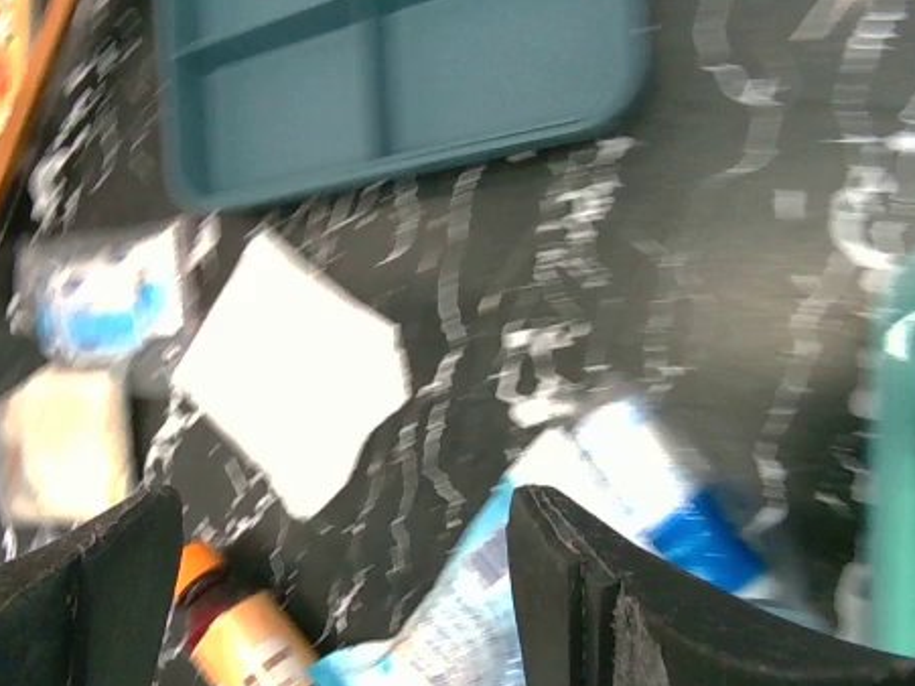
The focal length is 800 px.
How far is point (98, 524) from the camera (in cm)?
11.8
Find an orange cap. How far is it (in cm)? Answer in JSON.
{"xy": [197, 561], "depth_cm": 37.3}
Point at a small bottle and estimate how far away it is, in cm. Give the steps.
Location: (248, 648)
Edges: (199, 672), (281, 612)
Span in pixels = √((281 - 199)² + (672 - 612)²) = 102 px
Real span ≈ 4.4 cm
Distance = focal length × real span / span in pixels = 800 × 4.4 / 102 = 34.5 cm
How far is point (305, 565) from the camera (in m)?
0.38
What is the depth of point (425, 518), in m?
0.35
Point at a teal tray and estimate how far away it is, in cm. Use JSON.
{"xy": [341, 49], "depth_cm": 35.7}
